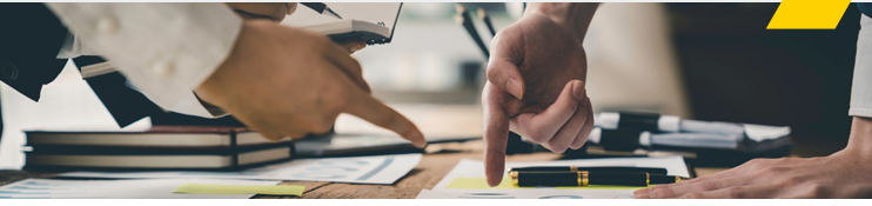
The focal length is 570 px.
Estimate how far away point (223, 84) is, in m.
0.267
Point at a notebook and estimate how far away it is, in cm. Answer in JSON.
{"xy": [154, 150], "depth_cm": 49.3}
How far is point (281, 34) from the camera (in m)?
0.260
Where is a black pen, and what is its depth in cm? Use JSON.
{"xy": [589, 178], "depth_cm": 40.7}
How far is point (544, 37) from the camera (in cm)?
49.1
